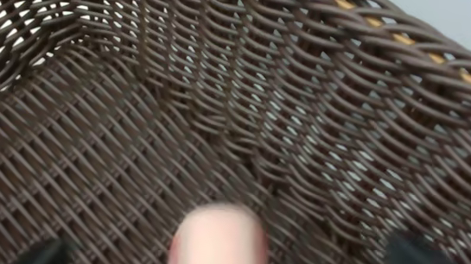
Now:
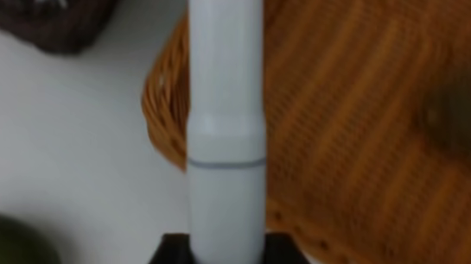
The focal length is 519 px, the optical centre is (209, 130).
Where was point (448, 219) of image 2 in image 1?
out of view
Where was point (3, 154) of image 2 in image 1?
out of view
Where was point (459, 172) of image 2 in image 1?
out of view
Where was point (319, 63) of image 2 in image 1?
out of view
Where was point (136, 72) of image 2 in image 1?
out of view
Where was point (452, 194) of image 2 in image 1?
out of view
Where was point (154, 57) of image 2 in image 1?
out of view
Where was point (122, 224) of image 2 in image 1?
out of view
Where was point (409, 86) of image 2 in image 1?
out of view
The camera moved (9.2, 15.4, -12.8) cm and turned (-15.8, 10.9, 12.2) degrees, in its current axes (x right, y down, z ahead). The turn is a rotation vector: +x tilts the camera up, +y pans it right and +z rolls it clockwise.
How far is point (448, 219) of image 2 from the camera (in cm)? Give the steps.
Match in image 1: out of view, so can't triangulate
Estimated depth ≈ 30.4 cm
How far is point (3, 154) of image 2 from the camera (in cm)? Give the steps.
Match in image 1: out of view, so can't triangulate
Estimated depth ≈ 31.8 cm
